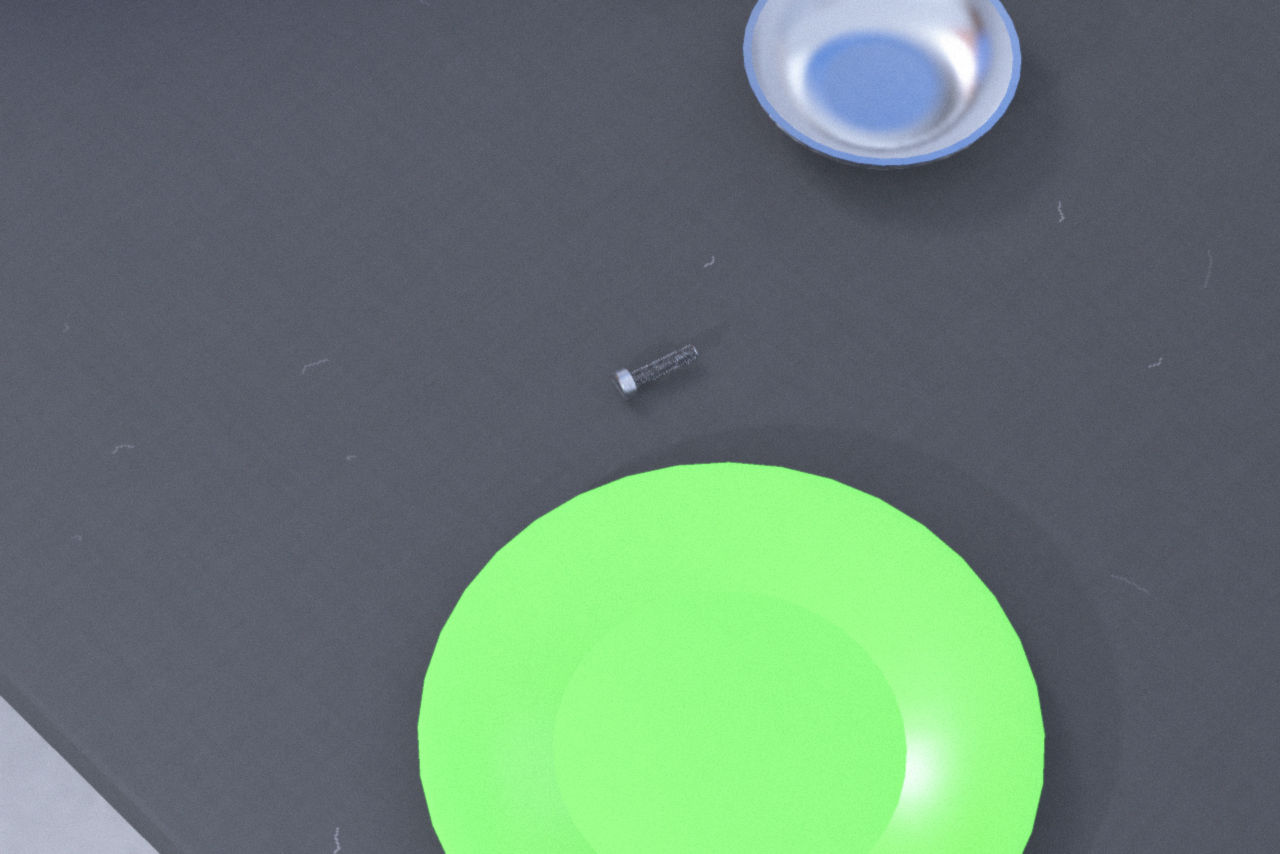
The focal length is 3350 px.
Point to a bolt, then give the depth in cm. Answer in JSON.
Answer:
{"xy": [650, 372], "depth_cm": 115.7}

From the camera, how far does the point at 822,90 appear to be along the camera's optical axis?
48.32 inches

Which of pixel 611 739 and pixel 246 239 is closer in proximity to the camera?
pixel 611 739

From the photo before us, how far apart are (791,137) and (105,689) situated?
1.030 feet

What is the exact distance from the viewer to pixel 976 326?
3.867 ft

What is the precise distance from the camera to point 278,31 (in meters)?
1.243

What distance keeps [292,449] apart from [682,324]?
0.144 m

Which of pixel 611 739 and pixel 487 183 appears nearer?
pixel 611 739

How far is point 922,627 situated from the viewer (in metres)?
1.103

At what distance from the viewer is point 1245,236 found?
1201mm

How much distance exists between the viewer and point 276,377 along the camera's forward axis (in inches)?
45.79

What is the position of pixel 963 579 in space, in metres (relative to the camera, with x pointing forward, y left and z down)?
(1.108, -0.107, 0.050)

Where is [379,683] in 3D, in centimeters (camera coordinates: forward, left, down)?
(110.1, 8.6, 8.4)

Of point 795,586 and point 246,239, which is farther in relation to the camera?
point 246,239

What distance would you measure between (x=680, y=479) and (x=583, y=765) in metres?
0.107

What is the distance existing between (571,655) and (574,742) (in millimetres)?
31

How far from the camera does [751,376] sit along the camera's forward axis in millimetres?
1166

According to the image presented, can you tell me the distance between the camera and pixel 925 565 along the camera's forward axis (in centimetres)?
111.2
